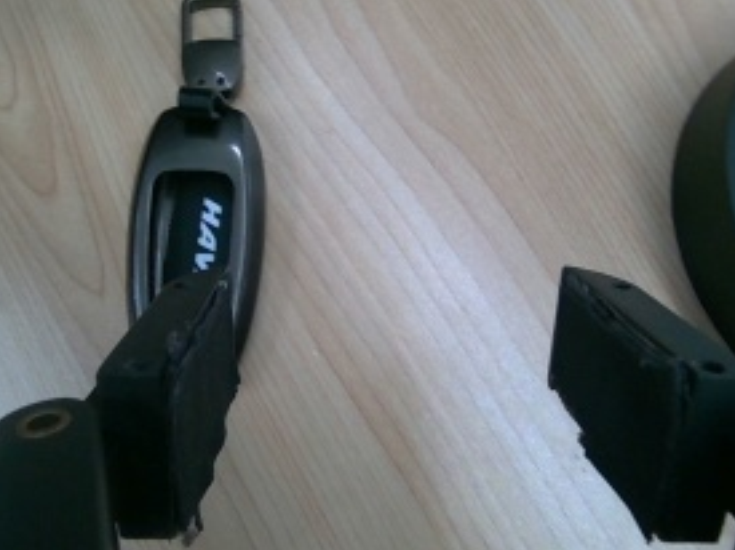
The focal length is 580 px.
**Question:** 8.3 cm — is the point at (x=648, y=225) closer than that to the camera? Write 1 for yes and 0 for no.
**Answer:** 0

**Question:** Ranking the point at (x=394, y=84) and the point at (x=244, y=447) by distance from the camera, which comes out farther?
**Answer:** the point at (x=394, y=84)

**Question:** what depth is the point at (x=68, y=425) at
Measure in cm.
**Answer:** 6.4 cm

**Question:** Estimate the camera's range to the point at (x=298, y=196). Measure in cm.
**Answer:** 19.4 cm

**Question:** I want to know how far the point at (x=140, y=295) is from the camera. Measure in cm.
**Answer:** 17.1 cm

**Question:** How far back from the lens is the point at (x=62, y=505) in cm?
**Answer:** 5.3 cm

